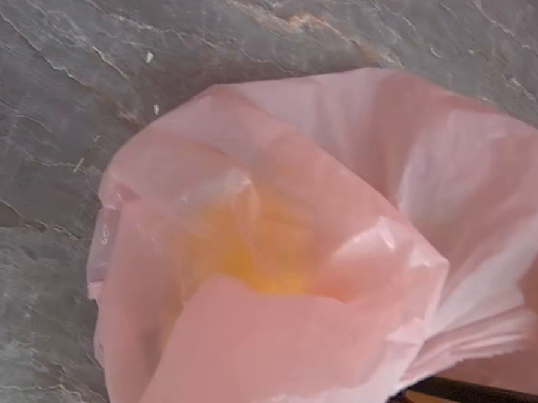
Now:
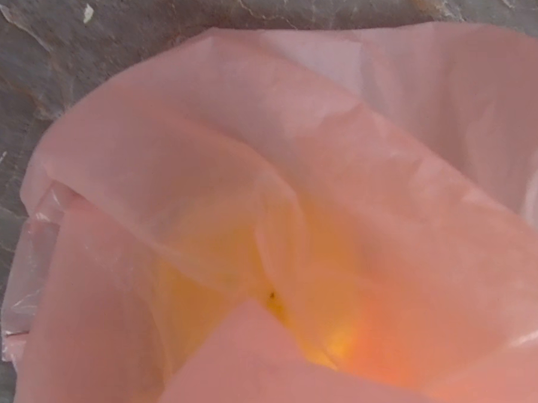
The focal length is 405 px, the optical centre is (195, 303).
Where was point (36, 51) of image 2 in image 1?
[118, 78]
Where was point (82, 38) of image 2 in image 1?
[146, 71]
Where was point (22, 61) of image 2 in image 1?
[110, 83]
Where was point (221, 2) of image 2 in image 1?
[231, 51]
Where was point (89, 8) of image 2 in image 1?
[150, 54]
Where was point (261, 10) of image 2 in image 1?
[257, 56]
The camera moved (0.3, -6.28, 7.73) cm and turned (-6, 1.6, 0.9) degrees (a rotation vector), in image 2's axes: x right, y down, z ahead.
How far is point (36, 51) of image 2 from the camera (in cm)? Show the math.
Same point in image 1: (118, 78)
Lens distortion: small, but non-square pixels can throw off triangulation
Depth by eye ~ 14.2 cm
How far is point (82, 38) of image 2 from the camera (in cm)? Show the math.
Same point in image 1: (146, 71)
Lens distortion: small, but non-square pixels can throw off triangulation
Depth by eye ~ 14.7 cm
